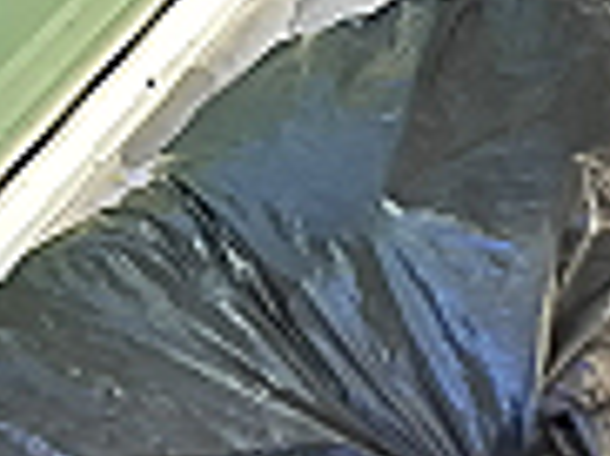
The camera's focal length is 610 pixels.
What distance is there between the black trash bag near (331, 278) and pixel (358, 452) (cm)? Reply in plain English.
Estimated: 4.0 cm.
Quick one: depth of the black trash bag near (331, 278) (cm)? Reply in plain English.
Depth: 14.5 cm.
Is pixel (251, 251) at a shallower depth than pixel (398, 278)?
no
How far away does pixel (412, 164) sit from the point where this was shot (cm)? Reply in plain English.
Somewhere near 15.1 cm.
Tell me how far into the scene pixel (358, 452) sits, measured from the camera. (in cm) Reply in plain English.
Looks like 13.2 cm.
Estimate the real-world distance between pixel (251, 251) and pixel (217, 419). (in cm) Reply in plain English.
Around 4.2 cm.
